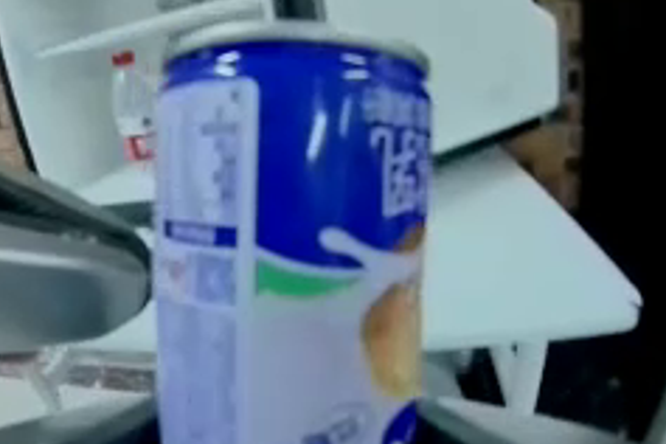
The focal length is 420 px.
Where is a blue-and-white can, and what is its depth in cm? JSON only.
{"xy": [290, 344], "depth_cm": 6.2}
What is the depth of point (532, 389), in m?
0.435
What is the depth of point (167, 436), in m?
0.073
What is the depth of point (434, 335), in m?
0.287
